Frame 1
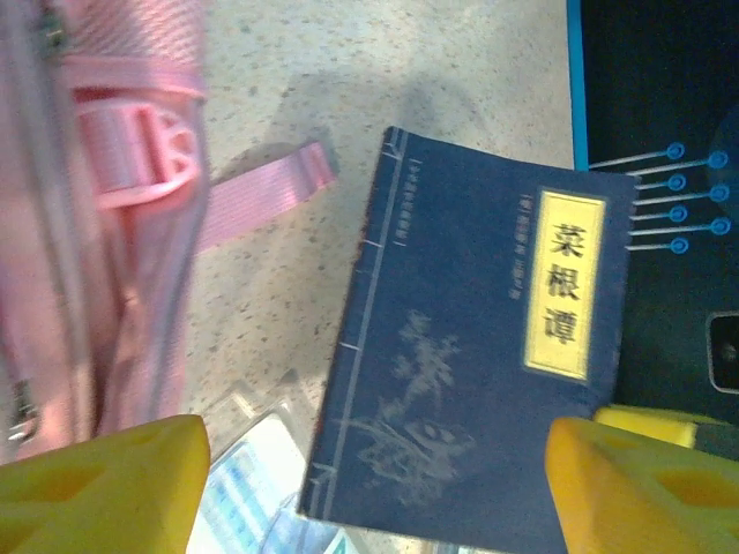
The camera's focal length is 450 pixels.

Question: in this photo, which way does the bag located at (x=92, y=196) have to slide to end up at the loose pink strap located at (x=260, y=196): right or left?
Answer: right

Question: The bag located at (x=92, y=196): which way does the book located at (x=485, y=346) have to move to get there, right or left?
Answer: left

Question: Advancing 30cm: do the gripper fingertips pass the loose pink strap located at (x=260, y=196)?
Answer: yes

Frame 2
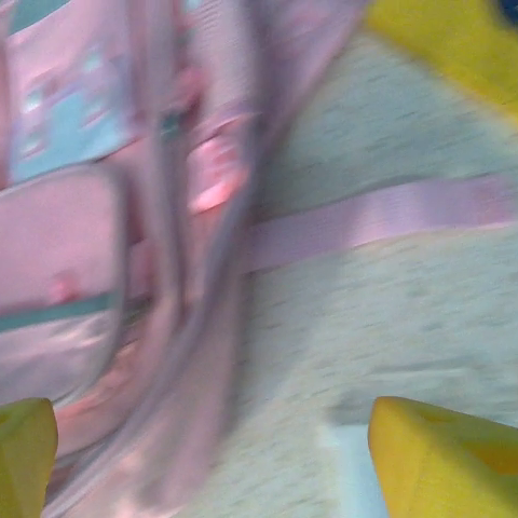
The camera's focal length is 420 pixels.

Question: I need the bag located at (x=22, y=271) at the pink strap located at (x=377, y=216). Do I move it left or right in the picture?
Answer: right

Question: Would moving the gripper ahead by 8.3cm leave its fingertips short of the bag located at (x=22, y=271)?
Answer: yes

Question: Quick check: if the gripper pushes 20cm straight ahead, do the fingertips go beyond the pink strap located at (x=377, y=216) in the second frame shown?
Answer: yes

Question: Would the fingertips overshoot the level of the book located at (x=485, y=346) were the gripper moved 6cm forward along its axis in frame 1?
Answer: no

